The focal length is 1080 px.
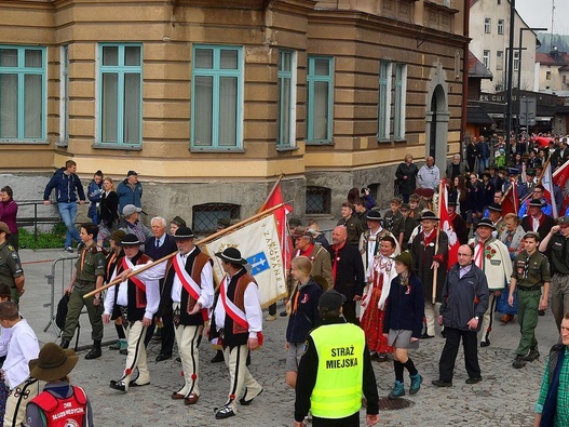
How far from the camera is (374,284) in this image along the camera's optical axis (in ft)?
45.8

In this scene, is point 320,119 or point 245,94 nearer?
point 245,94

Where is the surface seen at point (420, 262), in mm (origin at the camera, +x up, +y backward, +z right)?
(-707, -15659, 1977)

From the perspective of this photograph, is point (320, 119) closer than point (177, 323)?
No

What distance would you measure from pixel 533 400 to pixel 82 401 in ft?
20.7

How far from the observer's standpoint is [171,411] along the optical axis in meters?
12.1

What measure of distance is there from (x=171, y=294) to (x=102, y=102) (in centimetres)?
1250

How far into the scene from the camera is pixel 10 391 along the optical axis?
10.2m

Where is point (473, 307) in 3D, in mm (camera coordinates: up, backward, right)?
(-1154, -13202, 2319)

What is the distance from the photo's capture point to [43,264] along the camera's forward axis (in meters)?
21.6

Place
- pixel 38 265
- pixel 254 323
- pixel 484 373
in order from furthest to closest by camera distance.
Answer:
pixel 38 265
pixel 484 373
pixel 254 323

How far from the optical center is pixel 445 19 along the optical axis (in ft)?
121

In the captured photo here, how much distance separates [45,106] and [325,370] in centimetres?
1947

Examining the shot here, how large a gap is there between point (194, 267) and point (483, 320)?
5.10 metres

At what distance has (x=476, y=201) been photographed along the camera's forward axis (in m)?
26.4

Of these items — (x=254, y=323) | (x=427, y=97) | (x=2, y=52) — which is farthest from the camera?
(x=427, y=97)

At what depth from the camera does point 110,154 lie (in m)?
24.1

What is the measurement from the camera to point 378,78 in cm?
3140

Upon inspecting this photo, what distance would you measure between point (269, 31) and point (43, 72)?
19.6ft

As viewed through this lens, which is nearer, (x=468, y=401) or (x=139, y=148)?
(x=468, y=401)

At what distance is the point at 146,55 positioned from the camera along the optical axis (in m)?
23.5

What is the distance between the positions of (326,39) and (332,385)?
71.1ft

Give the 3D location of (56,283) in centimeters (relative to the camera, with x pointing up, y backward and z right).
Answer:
(-124, -1939, -403)
